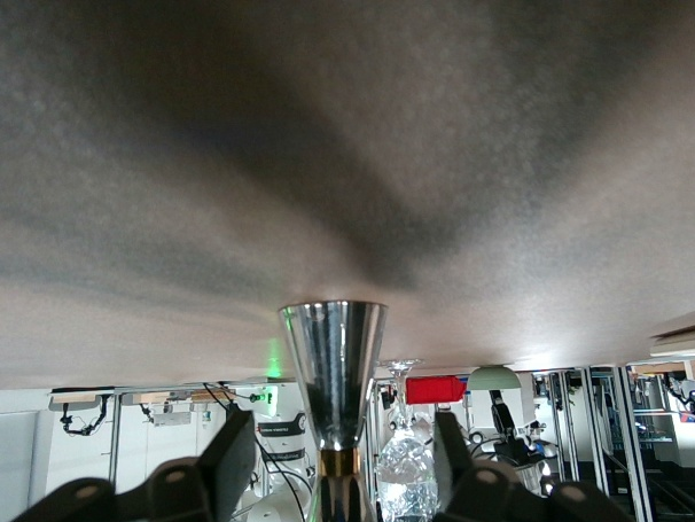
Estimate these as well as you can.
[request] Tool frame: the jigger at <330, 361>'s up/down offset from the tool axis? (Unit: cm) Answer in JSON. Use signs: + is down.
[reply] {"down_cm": -3.6}
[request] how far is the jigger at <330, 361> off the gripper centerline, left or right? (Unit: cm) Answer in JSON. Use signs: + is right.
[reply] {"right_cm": -0.3}
